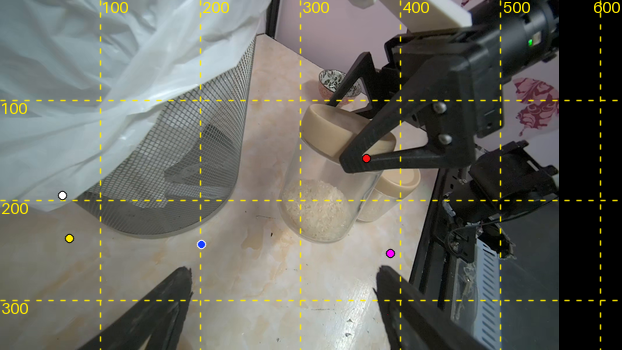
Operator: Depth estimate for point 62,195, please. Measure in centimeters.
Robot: 10.7
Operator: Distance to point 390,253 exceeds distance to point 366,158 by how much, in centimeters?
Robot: 18.2
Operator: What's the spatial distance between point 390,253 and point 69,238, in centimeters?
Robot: 44.2
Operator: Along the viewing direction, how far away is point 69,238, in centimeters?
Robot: 23.3
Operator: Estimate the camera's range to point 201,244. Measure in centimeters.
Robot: 26.2
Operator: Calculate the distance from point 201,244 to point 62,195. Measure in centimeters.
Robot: 17.6
